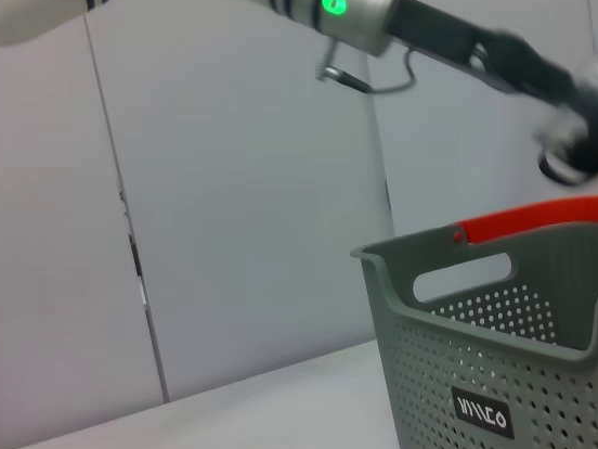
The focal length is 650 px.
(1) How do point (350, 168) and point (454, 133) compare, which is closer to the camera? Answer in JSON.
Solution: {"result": "point (454, 133)"}
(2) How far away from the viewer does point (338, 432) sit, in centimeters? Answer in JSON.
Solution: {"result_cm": 67.0}
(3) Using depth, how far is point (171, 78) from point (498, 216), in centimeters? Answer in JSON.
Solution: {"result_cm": 48.9}
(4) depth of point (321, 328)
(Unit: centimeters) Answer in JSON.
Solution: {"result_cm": 96.1}
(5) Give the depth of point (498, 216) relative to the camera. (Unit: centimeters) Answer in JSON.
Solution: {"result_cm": 62.2}
